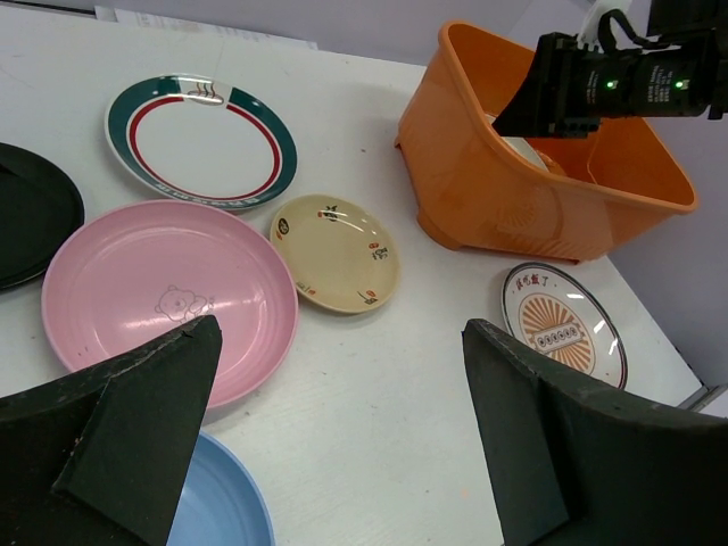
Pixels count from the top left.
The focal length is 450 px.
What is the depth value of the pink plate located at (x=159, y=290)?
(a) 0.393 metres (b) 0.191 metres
a

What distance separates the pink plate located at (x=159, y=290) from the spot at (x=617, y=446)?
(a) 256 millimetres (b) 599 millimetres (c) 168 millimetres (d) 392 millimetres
d

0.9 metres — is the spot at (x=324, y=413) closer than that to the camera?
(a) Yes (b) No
a

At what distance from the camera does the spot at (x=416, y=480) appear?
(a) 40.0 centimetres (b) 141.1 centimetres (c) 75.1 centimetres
a

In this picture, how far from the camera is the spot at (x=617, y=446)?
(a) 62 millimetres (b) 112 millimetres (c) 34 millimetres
a

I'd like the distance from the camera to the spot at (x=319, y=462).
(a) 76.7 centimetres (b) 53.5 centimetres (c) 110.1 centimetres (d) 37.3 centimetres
d

